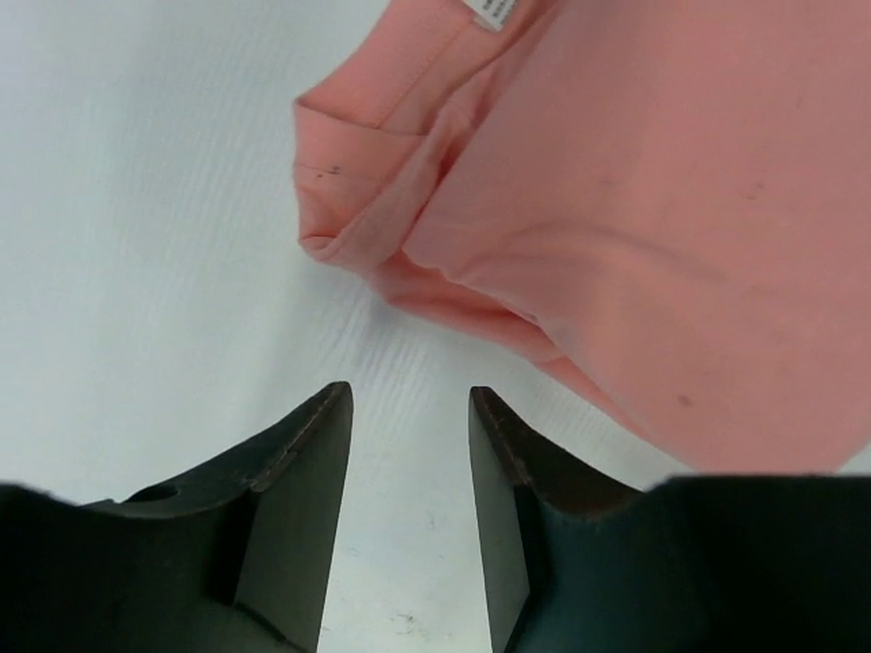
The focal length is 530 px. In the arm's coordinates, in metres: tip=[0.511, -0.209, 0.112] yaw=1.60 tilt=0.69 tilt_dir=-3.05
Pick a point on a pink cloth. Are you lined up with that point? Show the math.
Pink cloth: pixel (615, 189)
Where the gripper would land if lowered vertically: (426, 339)
Gap right in the image ≈ 0.065 m
Gap up in the image ≈ 0.059 m
Image right, in the arm's axes = (cos(yaw), sin(yaw)) = (cos(1.60), sin(1.60)) = (-0.029, 1.000)
Image up, in the arm's axes = (-sin(yaw), cos(yaw)) = (-1.000, -0.029)
Move = gap right × image right + gap up × image up = 0.065 × (-0.029, 1.000) + 0.059 × (-1.000, -0.029) = (-0.061, 0.063) m
New position = tip + move = (0.511, -0.209) + (-0.061, 0.063) = (0.450, -0.146) m
Distance to move = √((-0.061)² + 0.063²) = 0.088 m
Lined up (within 0.02 m)? 0.088 ≥ 0.02, so no
